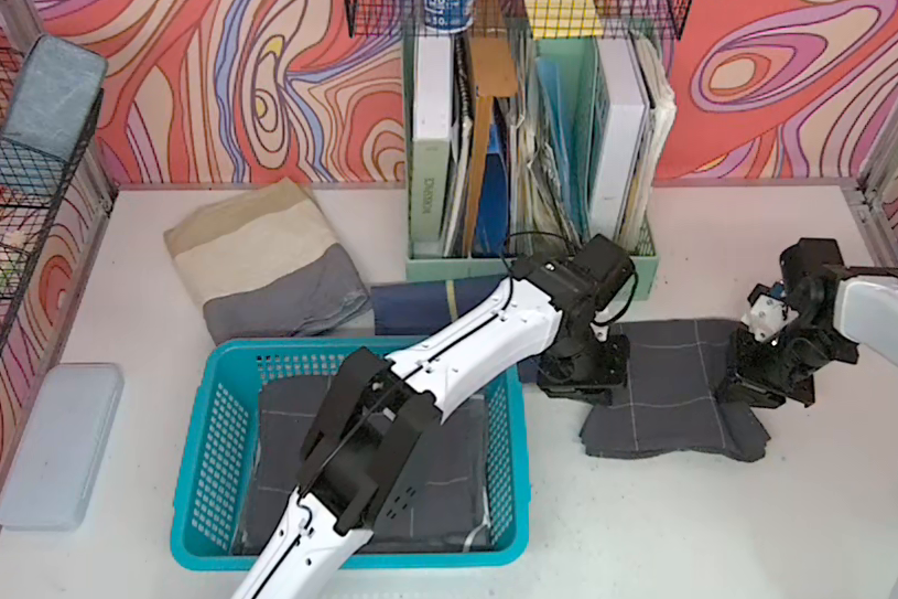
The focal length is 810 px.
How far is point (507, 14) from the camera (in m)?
0.89
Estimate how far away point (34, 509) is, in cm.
89.4
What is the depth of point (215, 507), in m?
0.86
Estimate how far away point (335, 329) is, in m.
1.06
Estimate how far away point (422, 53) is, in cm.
93.4
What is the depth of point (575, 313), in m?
0.76
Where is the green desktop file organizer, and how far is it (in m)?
(528, 139), 0.956 m
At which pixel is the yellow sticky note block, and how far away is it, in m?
(575, 14), 0.940 m
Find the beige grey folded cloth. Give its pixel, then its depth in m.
(269, 260), 1.123 m
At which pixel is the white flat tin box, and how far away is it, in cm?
(51, 480), 91.3 cm
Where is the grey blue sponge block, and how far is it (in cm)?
(56, 96), 82.4 cm
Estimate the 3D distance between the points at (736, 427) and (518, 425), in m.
0.27
